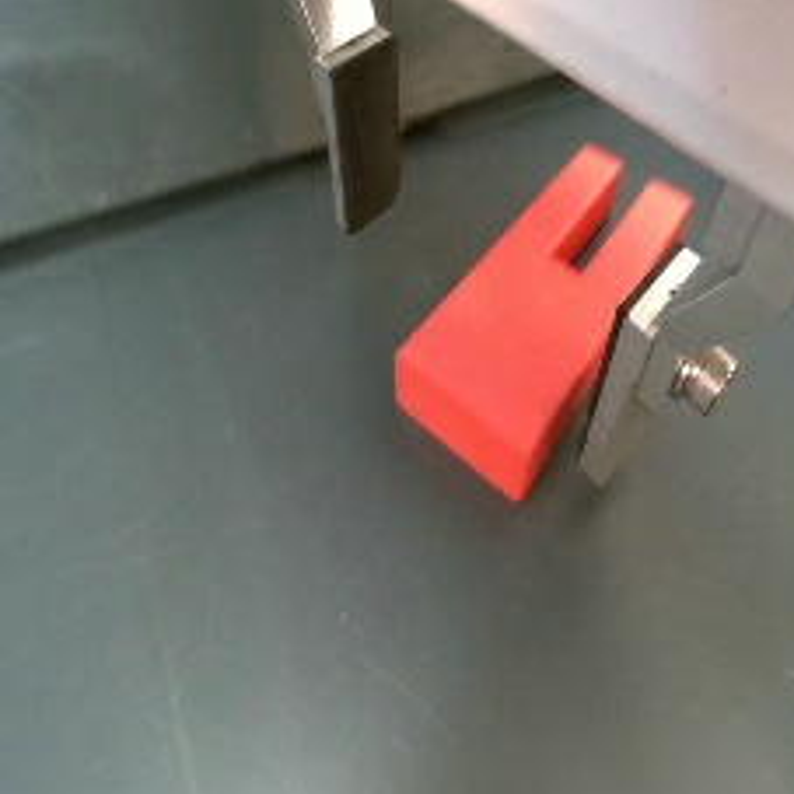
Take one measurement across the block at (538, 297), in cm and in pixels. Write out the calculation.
Actual span: about 10.1 cm
Edge pixels: (447, 447), (621, 163)
Apparent span = sqrt((621 - 447)^2 + (447 - 163)^2) = 333 px
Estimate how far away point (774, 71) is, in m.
0.060
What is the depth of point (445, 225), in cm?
18.9
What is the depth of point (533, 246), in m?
0.160
